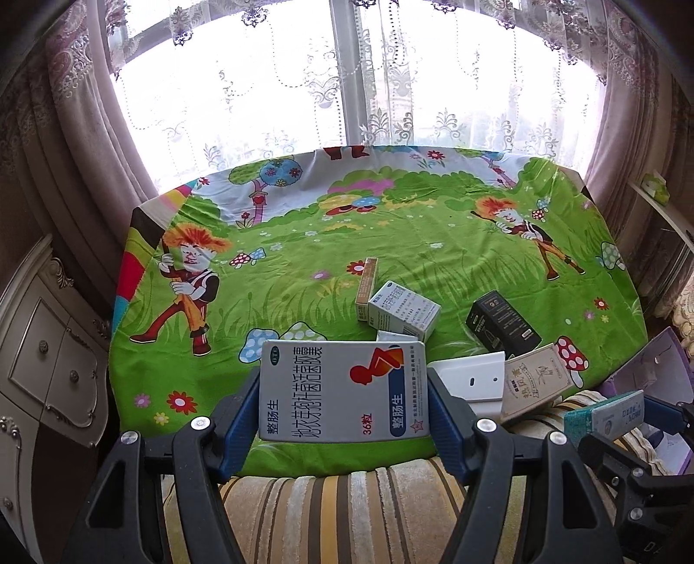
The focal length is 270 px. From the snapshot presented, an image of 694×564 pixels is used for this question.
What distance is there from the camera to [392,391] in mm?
98

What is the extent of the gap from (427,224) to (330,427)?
1.366 feet

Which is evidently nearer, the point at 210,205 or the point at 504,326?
the point at 504,326

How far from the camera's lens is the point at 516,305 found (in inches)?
11.85

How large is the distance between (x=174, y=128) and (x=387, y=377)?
0.787 meters

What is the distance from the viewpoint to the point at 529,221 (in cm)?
43.2

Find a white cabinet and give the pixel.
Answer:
(48,360)

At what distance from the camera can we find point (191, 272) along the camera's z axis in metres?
0.385

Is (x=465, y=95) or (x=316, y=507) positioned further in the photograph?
(x=465, y=95)

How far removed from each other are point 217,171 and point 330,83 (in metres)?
0.380

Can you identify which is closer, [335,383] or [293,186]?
[335,383]

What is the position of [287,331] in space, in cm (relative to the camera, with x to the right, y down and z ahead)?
(-6.5, 3.7, 31.3)

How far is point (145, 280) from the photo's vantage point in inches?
12.60

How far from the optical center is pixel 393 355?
0.104m

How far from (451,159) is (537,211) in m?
0.258

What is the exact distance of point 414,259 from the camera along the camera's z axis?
0.375 m

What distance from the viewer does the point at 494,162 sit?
0.567 meters

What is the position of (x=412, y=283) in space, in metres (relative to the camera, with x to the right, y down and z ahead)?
(0.092, -0.022, 0.344)
